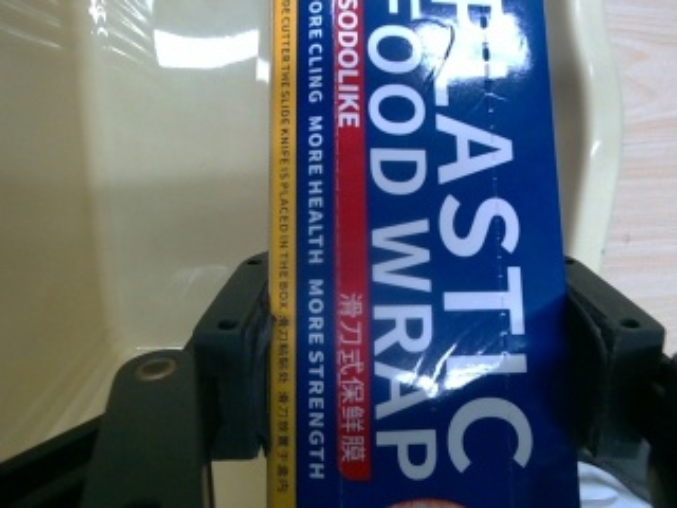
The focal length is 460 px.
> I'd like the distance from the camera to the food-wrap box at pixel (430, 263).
81 mm
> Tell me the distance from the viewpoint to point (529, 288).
81 mm
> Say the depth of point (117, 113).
217 mm
